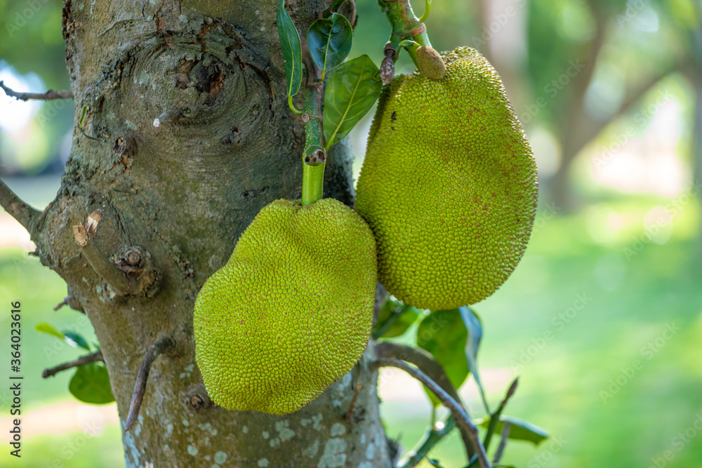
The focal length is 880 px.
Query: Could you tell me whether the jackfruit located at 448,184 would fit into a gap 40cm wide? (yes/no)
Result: Yes.
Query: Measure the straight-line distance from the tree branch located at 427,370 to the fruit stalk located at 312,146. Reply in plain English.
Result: 43.7cm
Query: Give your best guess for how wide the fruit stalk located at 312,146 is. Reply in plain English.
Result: Around 2.1cm, I'd say.
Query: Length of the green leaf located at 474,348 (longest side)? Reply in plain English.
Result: That's around 16.5cm.
